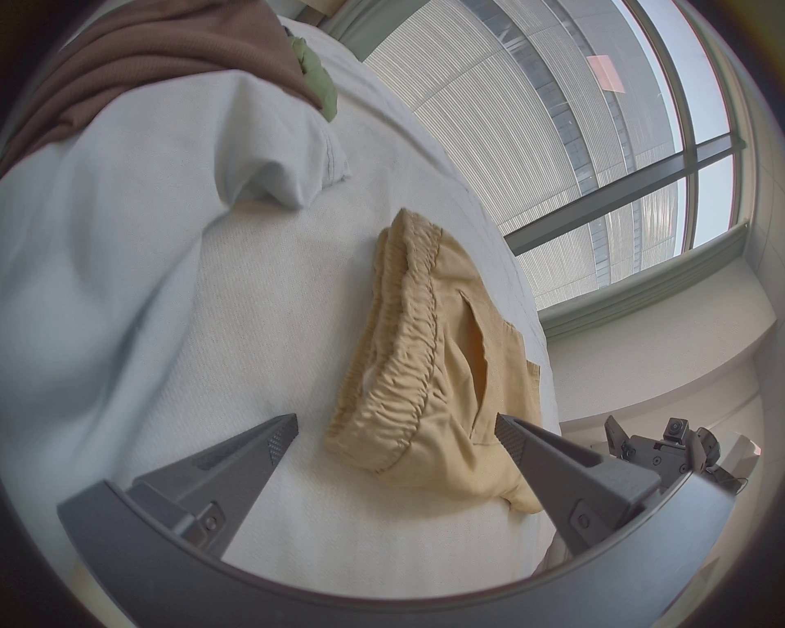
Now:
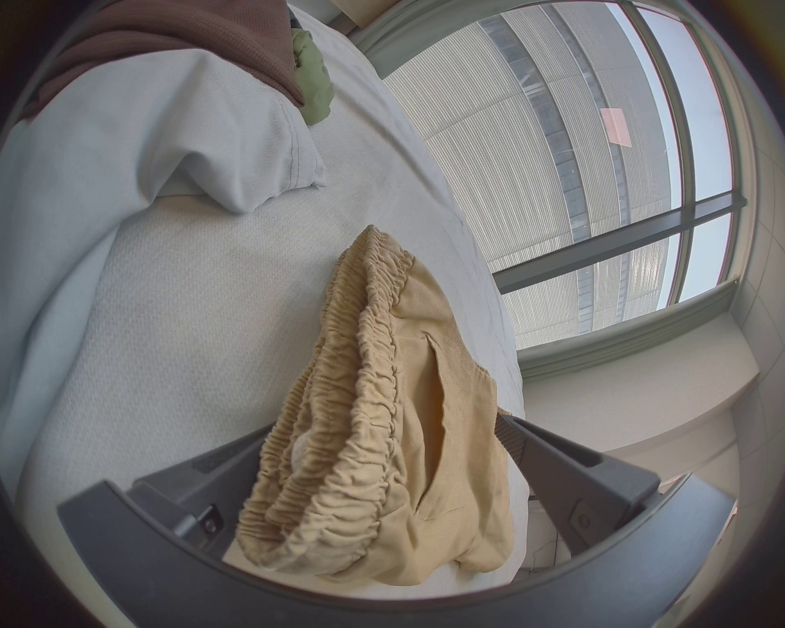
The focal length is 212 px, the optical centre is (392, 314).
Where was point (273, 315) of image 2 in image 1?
[341, 287]
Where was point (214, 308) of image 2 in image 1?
[297, 286]
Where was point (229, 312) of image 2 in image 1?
[309, 288]
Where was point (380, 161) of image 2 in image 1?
[386, 145]
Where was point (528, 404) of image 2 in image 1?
[553, 363]
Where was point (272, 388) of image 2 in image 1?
[352, 343]
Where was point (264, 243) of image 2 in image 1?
[320, 232]
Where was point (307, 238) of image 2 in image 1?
[350, 223]
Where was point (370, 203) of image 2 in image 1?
[388, 186]
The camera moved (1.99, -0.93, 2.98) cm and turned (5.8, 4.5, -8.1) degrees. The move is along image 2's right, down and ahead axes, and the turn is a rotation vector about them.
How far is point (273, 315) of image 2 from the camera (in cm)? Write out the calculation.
In image 1: (341, 287)
Lens distortion: too large to triangulate
Depth by eye ≈ 9.9 cm
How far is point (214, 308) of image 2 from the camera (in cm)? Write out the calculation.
In image 1: (297, 286)
Lens distortion: too large to triangulate
Depth by eye ≈ 7.6 cm
